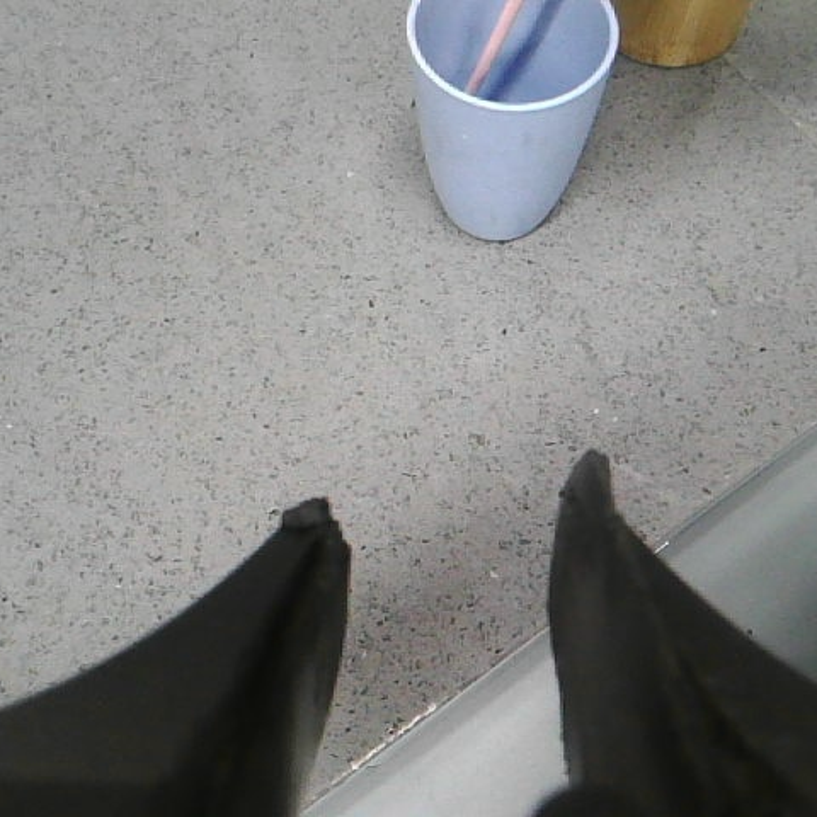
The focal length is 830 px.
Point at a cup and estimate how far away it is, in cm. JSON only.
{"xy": [502, 145], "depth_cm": 31.2}
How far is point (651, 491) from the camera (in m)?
0.346
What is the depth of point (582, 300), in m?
0.383
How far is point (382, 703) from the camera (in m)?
0.310
